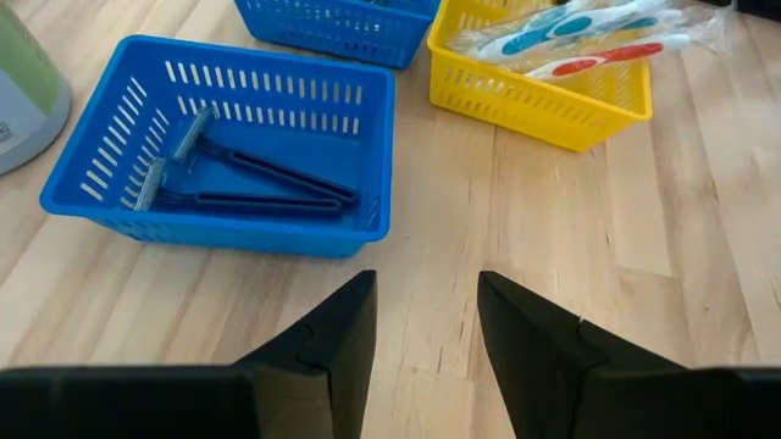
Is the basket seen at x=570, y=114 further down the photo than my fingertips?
no
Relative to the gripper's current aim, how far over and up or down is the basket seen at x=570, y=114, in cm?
right by 11.0 and up by 3.4
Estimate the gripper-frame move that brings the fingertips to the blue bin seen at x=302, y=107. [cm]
left by 7.0, up by 3.9 and forward by 16.6
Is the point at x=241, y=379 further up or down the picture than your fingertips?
down
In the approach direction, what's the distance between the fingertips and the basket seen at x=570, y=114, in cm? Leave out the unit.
18.2
